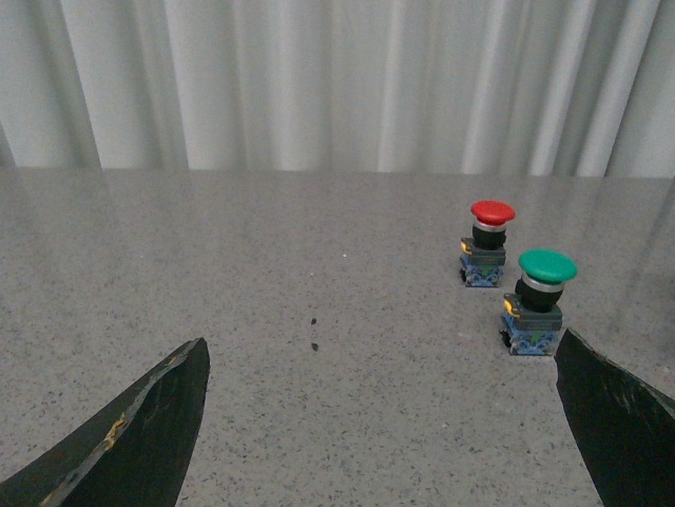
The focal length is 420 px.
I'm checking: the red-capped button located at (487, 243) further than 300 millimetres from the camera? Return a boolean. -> True
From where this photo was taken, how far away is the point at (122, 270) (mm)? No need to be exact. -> 428 millimetres
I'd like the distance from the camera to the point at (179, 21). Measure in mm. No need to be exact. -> 608 millimetres
